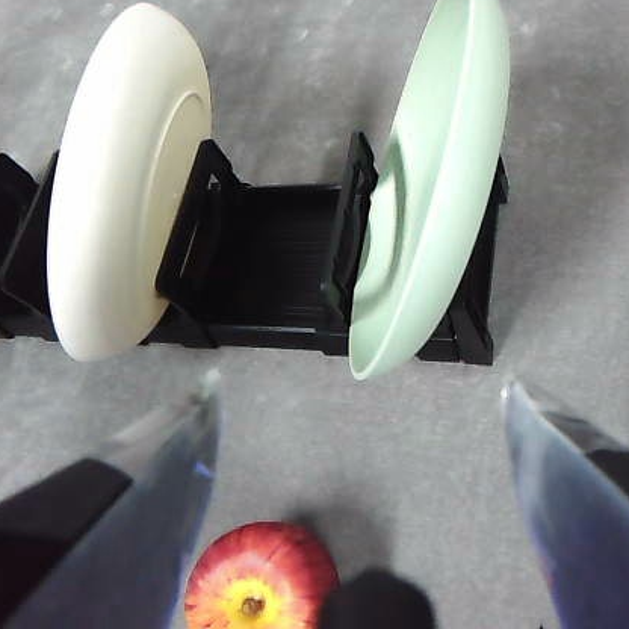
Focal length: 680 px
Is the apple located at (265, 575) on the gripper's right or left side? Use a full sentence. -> From the hand's current position, the apple located at (265, 575) is to the left.
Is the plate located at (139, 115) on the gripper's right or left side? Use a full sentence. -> From the hand's current position, the plate located at (139, 115) is to the left.
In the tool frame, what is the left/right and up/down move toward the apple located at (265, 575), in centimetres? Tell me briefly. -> Move the gripper 4.4cm to the left and 16.1cm down.
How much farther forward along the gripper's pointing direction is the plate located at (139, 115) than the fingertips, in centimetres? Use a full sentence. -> For the fingertips to be even with the plate located at (139, 115), the arm must advance 20.6cm.
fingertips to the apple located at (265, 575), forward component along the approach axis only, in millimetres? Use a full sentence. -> To be level with the apple located at (265, 575), the gripper must still advance 124mm.
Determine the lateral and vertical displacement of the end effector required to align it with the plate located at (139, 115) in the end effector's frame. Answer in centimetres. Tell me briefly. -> Go 10.2cm to the left and 2.3cm up.
